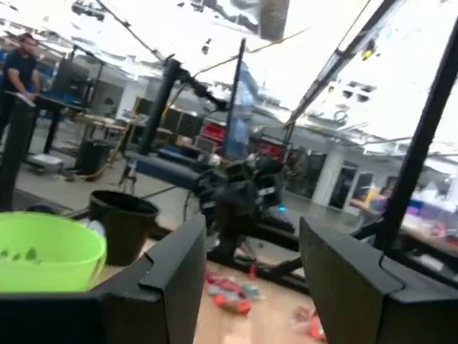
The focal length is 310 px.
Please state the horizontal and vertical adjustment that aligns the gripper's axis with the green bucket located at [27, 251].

Move the gripper 28.3 centimeters left and 18.7 centimeters down.

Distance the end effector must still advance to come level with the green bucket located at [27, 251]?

26.1 centimeters more.

